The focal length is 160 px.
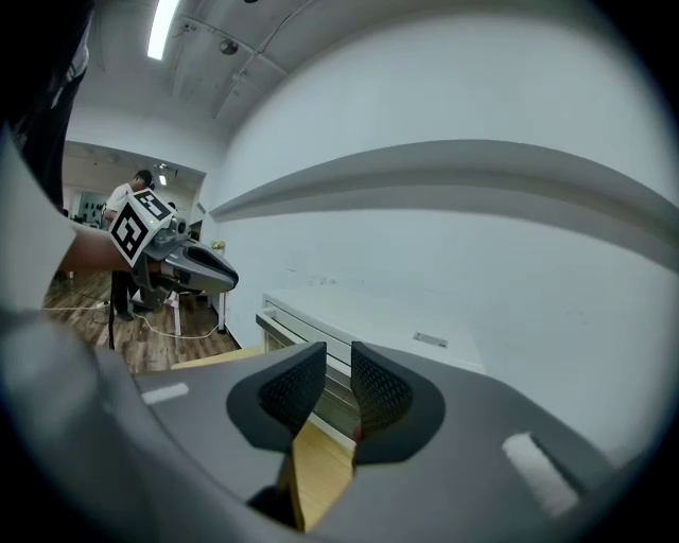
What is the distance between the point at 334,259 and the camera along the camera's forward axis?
731 millimetres

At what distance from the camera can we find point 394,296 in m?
0.56

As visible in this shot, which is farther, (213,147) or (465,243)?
(213,147)

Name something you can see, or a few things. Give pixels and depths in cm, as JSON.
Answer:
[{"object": "oven", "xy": [349, 325], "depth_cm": 24.8}]

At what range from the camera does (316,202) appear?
2.716 ft

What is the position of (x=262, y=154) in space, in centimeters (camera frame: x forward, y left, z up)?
(100.6, 58.4, 85.4)

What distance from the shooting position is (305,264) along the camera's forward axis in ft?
2.79

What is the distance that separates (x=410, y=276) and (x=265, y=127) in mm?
1637

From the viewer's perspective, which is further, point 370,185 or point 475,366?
point 370,185

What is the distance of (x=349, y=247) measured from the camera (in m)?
0.69

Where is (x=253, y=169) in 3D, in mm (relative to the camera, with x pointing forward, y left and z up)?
(1079, 691, 780)

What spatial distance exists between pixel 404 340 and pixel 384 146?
0.54 meters

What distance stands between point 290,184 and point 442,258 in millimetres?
866

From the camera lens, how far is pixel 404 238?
0.55 metres

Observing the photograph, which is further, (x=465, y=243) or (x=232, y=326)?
(x=232, y=326)

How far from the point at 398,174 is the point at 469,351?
2.060 feet

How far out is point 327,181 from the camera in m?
0.78

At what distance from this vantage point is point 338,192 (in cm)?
74.1
